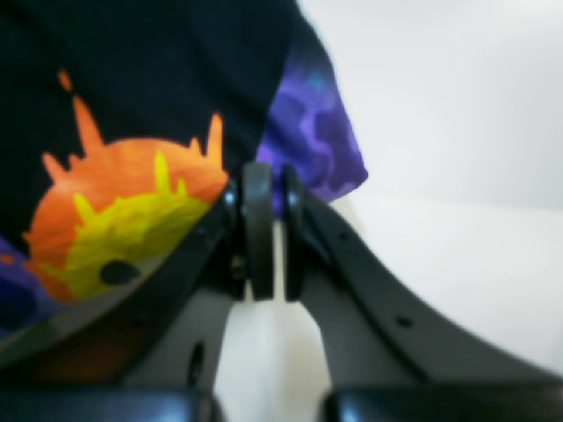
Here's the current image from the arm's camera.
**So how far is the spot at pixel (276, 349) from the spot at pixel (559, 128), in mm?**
242mm

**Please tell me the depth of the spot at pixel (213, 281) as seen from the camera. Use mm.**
81mm

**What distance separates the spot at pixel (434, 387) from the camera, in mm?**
37mm

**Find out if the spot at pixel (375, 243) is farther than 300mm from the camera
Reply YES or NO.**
NO

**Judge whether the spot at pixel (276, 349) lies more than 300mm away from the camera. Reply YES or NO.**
NO

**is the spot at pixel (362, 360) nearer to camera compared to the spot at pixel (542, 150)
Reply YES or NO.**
YES

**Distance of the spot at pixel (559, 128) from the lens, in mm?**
225mm

